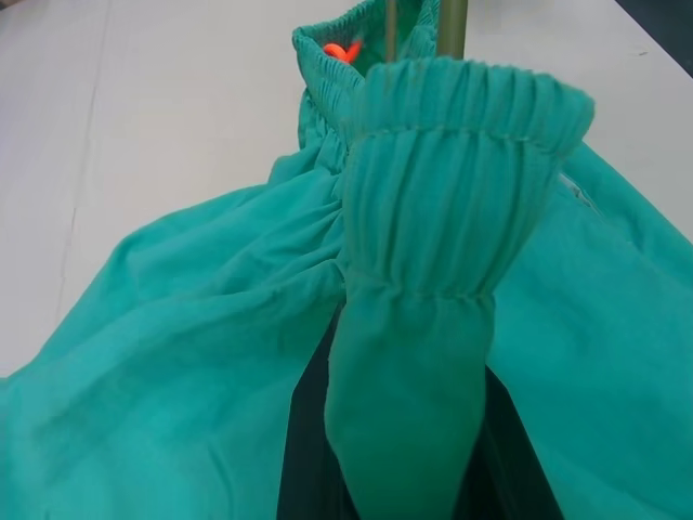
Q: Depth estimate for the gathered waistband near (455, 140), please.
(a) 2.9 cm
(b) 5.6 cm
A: (b) 5.6 cm
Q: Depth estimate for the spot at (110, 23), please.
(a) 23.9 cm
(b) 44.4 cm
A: (b) 44.4 cm
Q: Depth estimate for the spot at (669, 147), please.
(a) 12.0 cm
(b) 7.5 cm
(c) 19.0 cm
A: (c) 19.0 cm
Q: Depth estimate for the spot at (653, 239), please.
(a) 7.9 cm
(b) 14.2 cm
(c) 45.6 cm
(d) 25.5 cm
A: (b) 14.2 cm
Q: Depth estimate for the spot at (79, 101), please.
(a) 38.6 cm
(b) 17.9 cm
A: (a) 38.6 cm
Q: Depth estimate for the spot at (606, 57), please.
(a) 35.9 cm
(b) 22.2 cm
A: (b) 22.2 cm
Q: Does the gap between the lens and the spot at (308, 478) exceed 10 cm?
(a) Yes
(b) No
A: (b) No
